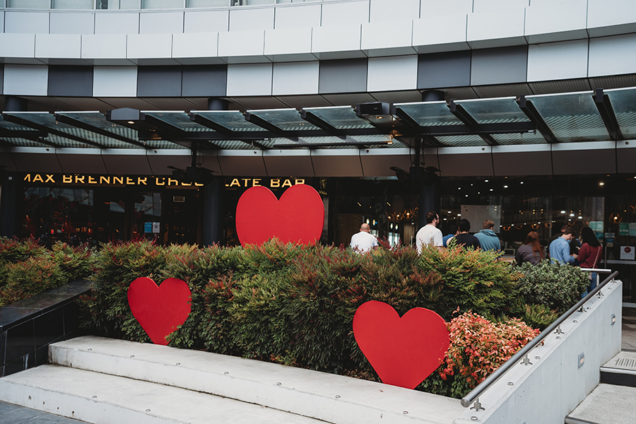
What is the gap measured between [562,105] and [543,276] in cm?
411

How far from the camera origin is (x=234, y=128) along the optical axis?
1220 centimetres

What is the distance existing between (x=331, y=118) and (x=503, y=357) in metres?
7.26

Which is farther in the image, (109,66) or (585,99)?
(109,66)

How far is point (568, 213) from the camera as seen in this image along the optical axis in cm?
1357

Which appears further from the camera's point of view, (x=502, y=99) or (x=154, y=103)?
(x=154, y=103)

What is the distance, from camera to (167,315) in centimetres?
704

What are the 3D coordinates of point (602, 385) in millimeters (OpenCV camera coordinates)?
(3490, 2129, 6000)

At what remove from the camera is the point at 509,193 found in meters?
14.0

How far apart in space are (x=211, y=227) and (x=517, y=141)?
9.69 m

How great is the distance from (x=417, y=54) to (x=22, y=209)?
15.0 metres

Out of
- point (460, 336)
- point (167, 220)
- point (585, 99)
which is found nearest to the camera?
point (460, 336)

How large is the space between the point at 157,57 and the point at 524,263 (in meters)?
10.6

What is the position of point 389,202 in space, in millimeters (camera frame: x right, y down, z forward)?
(2231, -300, 15359)

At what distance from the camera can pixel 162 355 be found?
6.39 meters

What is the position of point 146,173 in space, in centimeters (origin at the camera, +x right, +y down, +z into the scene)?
(-591, -133, 1686)

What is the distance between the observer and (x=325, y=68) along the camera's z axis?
1283 centimetres

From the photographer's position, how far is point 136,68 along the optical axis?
1376cm

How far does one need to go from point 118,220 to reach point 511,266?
15195mm

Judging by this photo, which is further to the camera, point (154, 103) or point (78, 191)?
point (78, 191)

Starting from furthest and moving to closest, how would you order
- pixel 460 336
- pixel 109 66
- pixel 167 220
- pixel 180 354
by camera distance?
1. pixel 167 220
2. pixel 109 66
3. pixel 180 354
4. pixel 460 336

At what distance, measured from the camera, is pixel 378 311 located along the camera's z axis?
5.36 metres

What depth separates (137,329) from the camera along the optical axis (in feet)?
24.2
